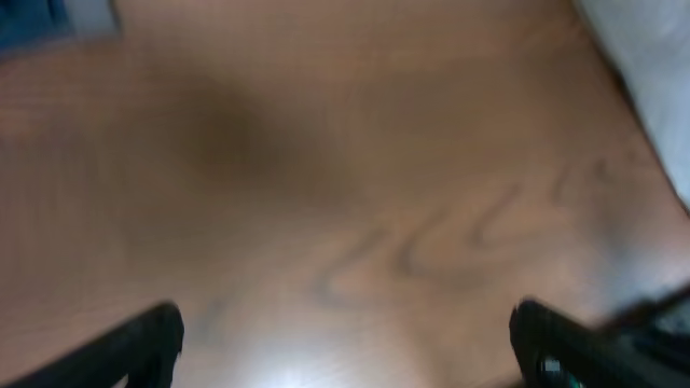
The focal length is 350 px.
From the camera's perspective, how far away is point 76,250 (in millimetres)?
298

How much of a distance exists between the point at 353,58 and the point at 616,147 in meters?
0.42

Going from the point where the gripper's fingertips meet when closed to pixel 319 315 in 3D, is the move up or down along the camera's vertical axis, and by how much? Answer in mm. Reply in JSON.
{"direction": "down", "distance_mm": 83}

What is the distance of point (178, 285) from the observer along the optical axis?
313mm

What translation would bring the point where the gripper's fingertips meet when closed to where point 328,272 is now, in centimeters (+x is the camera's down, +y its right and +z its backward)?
(4.4, -1.8, -25.8)

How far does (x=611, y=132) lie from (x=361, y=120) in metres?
0.40

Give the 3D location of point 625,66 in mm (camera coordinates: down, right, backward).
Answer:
(-206, 445, -553)

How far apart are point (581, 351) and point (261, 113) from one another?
35.8 centimetres

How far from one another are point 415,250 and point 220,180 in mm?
218

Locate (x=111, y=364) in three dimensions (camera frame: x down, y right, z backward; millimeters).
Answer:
(33, -46, -67)

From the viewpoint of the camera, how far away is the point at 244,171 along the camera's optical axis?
14.00 inches

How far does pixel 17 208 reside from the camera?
0.964 feet

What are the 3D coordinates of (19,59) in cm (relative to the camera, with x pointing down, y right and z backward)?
(-12.6, -30.5, -32.3)

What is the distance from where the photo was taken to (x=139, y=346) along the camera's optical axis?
76mm

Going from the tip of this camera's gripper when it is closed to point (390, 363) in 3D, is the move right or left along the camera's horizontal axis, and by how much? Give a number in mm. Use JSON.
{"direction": "right", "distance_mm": 44}

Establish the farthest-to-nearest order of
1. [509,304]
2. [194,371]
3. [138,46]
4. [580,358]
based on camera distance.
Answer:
[509,304]
[138,46]
[194,371]
[580,358]

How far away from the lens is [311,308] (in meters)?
0.34

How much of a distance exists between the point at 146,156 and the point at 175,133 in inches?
1.40

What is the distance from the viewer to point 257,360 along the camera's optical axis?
0.32 meters

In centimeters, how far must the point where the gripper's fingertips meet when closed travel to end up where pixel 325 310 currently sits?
26.1

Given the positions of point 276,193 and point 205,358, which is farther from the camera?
point 276,193

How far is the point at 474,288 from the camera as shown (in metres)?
0.39

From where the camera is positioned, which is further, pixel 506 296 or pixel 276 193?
pixel 506 296

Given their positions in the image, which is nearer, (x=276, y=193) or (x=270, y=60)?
(x=276, y=193)

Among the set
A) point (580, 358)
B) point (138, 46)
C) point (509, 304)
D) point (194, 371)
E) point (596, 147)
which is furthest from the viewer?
point (596, 147)

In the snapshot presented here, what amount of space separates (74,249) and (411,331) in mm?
321

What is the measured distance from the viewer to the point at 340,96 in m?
0.41
